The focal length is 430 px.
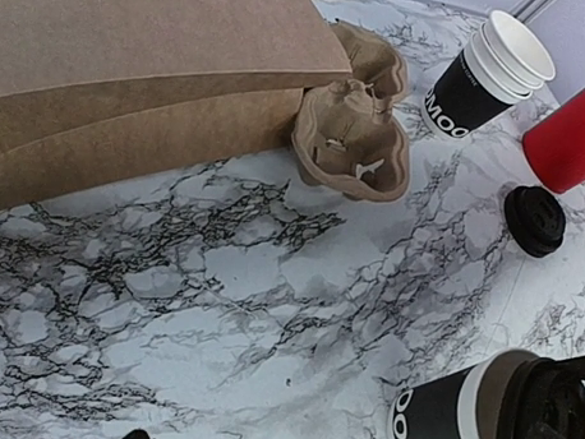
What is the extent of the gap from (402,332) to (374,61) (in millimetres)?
282

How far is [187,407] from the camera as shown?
0.839 ft

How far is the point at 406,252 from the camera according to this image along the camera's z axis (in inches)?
14.77

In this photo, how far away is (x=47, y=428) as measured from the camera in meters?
0.217

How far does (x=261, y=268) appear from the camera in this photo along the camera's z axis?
0.317 metres

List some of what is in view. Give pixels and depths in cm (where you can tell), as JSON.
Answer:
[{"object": "pulp cup carrier", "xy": [353, 129], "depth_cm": 38.2}, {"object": "red tub", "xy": [576, 133], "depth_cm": 45.5}, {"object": "lid", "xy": [546, 419]}, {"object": "brown paper bag", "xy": [84, 33], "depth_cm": 20.2}]

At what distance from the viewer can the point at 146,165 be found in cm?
30.3

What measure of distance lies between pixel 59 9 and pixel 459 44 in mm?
561

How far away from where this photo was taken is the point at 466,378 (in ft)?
0.751

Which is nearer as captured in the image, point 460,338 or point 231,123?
point 231,123

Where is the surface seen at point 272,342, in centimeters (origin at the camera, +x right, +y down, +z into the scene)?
(-1.5, 8.7, 29.6)

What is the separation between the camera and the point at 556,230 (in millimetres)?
437

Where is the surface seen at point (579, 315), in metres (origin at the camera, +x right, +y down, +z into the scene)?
(0.352, 0.118, 0.441)

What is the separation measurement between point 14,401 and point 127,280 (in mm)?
112

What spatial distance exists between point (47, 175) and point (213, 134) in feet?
0.405

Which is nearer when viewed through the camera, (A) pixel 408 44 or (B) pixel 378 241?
(B) pixel 378 241

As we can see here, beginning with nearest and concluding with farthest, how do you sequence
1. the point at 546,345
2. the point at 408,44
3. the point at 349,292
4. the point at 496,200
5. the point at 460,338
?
1. the point at 349,292
2. the point at 460,338
3. the point at 546,345
4. the point at 496,200
5. the point at 408,44

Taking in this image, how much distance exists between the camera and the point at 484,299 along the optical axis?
0.389 meters
